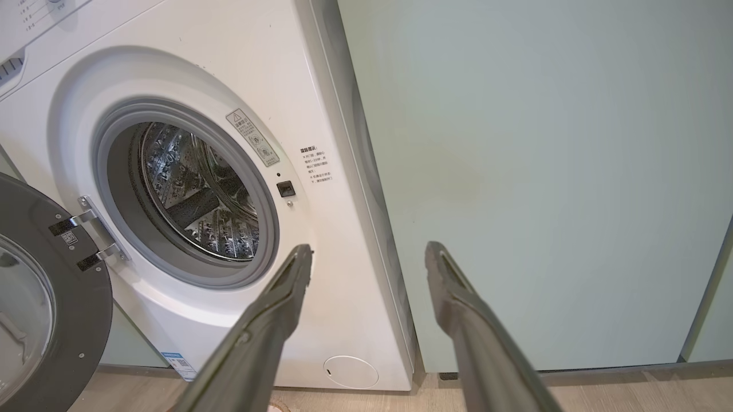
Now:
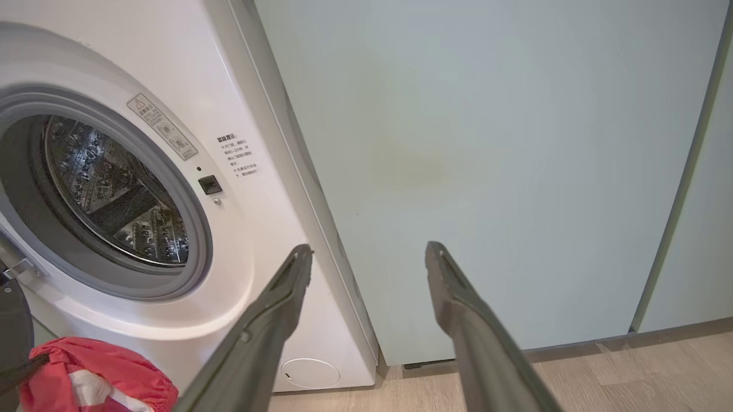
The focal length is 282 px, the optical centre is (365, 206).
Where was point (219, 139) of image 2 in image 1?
[301, 150]
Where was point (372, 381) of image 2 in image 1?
[409, 387]
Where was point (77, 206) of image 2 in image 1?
[159, 201]
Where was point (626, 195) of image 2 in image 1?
[677, 219]
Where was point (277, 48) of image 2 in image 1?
[359, 76]
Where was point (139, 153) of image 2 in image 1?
[229, 158]
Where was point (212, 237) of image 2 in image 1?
[280, 235]
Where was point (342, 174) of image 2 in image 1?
[403, 185]
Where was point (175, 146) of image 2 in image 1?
[261, 154]
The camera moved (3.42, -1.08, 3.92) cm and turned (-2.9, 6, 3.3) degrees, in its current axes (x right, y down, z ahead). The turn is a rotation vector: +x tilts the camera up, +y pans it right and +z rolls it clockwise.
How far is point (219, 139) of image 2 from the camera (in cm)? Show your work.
Match in image 1: (301, 150)
Lens distortion: small
Corrected for the turn = (301, 150) rotated by (2.9, -6, -3.3) degrees = (264, 138)
Shift in x = 264 - 219 = 45 px
Pixels from centre = 264 - 365 = -101 px
Depth = (focal length * move right - pixels from centre * move ahead) / shift = (282 * 3.42 - (-101) * 3.92) / 45 = (964.44 - (-395.92)) / 45 = 1360.36 / 45 = 30.2 cm
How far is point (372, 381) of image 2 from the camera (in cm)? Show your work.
Match in image 1: (409, 387)
Lens distortion: small
Corrected for the turn = (409, 387) rotated by (2.9, -6, -3.3) degrees = (388, 364)
Shift in y = 364 - 381 = -17 px
Pixels from centre = 364 - 206 = 158 px
Depth = (focal length * move down - pixels from centre * move ahead) / shift = (282 * (-1.08) - 158 * 3.92) / (-17) = (-304.56 - 619.36) / (-17) = -923.92 / (-17) = 54.3 cm
